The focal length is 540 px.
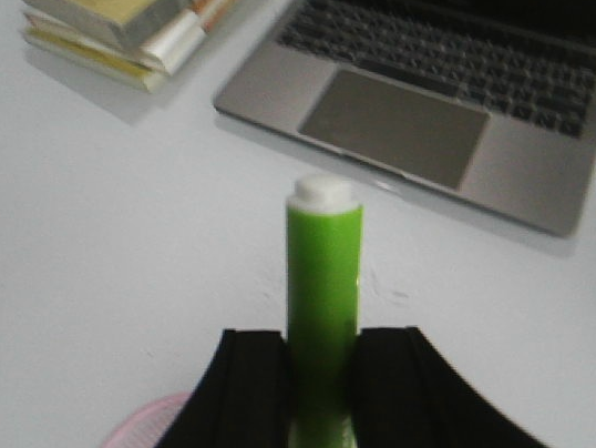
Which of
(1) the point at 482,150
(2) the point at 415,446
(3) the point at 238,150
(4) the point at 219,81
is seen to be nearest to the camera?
(2) the point at 415,446

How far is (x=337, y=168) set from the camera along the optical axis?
1.446ft

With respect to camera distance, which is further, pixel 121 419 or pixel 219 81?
pixel 219 81

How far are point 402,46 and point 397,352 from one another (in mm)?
450

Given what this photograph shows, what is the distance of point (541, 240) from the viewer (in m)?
0.392

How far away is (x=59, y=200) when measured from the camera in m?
0.439

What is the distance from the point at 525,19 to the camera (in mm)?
506

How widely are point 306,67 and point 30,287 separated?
29.0 centimetres

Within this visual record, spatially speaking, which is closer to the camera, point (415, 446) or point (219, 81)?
point (415, 446)

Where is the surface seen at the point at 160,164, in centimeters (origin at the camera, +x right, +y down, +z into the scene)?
(-11.4, -4.9, 45.4)

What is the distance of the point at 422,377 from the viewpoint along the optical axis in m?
0.094

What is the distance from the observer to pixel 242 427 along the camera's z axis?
8.3cm

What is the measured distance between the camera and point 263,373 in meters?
0.097

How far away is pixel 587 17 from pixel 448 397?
0.500 meters

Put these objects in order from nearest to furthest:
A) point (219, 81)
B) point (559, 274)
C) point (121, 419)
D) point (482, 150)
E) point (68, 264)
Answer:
point (121, 419), point (559, 274), point (68, 264), point (482, 150), point (219, 81)

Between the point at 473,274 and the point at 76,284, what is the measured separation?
280 millimetres

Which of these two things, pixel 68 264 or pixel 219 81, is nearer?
pixel 68 264

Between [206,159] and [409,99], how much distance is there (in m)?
0.179

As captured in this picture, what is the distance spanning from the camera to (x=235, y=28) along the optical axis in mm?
545

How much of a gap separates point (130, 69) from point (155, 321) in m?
0.241

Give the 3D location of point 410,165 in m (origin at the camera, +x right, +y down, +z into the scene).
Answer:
(0.088, -0.046, 0.425)

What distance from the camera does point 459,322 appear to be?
1.181 ft

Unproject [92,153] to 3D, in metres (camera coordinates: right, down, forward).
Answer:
(-0.172, -0.059, 0.465)
